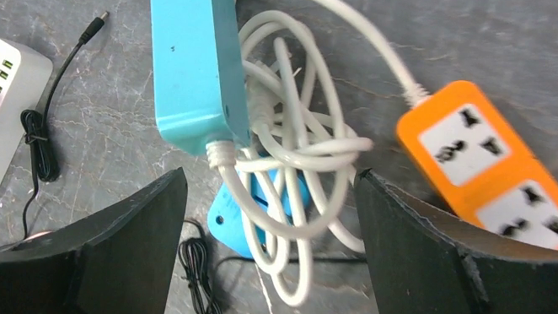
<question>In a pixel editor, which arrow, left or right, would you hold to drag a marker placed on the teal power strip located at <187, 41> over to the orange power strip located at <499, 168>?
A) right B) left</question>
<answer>A</answer>
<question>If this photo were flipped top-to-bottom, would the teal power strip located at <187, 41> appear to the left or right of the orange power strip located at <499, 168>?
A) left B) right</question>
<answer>A</answer>
